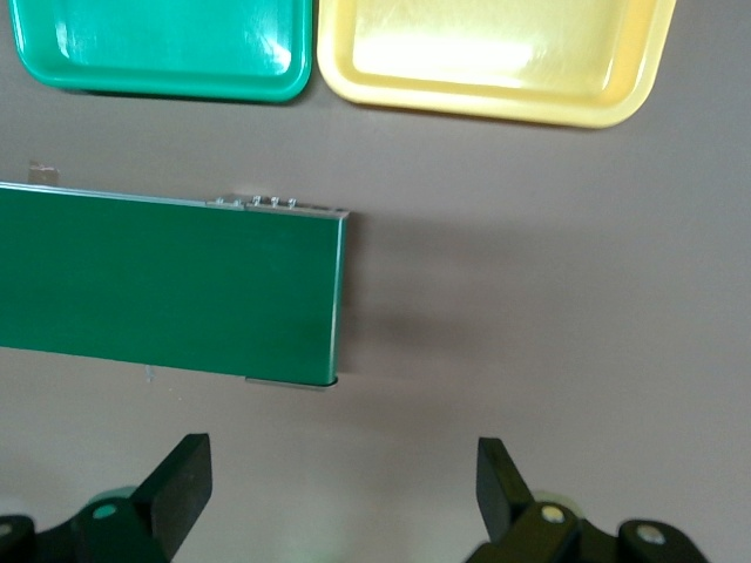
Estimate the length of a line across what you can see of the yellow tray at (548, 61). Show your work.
True size ≈ 26.2 cm
Opposite edges: (319, 63), (657, 63)
Apparent size = 657 - 319 = 338 px
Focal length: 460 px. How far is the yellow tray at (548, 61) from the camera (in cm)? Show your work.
Distance = focal length · true size / apparent size = 460 · 26.2 / 338 = 35.7 cm
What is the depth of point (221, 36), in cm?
38.8
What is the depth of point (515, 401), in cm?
47.1
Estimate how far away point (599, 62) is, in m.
0.37
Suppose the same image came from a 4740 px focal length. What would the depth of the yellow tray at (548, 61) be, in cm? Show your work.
Distance = focal length · true size / apparent size = 4740 · 26.2 / 338 = 367.4 cm
